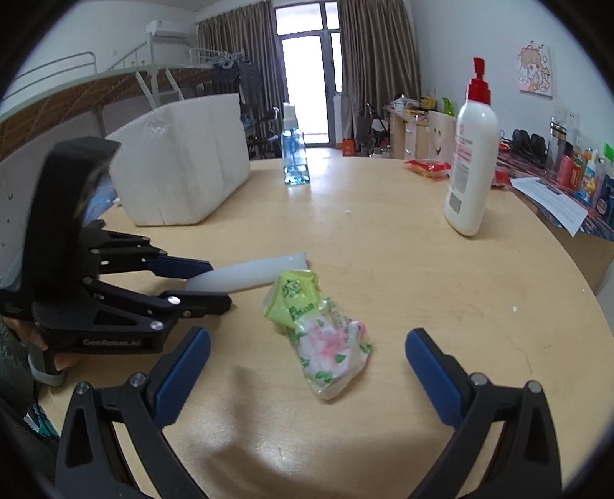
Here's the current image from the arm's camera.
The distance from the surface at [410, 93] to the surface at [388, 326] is 3586 mm.
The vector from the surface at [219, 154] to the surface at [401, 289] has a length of 288 mm.
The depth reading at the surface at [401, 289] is 171 mm.
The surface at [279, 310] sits 139 mm from the camera.
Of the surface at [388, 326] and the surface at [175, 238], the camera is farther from the surface at [175, 238].
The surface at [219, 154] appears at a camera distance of 291 mm.
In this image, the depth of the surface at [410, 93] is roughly 2438 mm.
